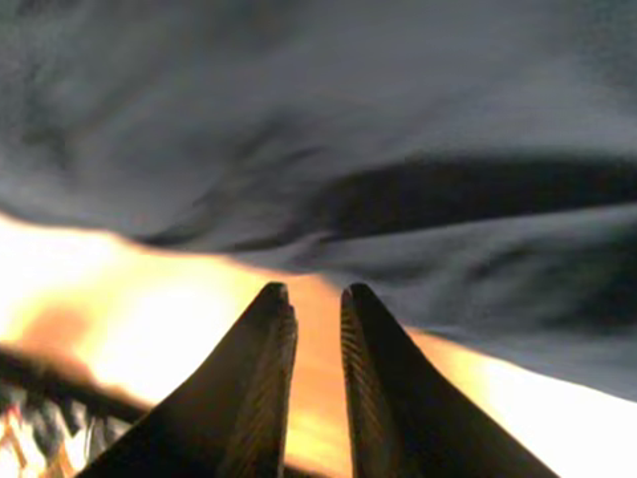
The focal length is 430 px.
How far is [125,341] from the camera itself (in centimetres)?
34.6

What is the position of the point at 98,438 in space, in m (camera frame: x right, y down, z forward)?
(-0.210, 0.191, 0.408)

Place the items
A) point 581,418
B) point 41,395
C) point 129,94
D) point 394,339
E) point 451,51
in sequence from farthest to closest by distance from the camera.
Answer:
1. point 41,395
2. point 581,418
3. point 129,94
4. point 451,51
5. point 394,339

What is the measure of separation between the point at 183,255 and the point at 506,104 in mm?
195

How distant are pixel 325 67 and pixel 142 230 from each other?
0.157m

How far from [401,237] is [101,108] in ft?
0.552

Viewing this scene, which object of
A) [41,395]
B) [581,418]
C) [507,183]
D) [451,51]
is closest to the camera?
[451,51]

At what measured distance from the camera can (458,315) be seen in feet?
0.732

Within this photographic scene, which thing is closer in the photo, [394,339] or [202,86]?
[394,339]

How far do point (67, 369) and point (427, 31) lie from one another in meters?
0.429

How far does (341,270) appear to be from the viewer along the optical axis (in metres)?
0.232

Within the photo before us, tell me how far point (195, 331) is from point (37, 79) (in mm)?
181

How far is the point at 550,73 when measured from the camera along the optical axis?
15.1 cm

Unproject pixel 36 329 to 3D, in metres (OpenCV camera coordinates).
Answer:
(-0.255, 0.082, 0.384)

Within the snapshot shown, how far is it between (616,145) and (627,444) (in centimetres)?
17.6

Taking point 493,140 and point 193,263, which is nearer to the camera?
point 493,140

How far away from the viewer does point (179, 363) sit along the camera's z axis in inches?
13.23

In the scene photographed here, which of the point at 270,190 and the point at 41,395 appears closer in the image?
the point at 270,190

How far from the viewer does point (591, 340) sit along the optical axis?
20.6 cm

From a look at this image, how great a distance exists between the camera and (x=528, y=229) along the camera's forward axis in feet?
0.608

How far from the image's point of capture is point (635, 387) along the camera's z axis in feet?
0.698

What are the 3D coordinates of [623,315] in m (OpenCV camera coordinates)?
(0.137, 0.034, 0.194)

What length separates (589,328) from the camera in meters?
0.203
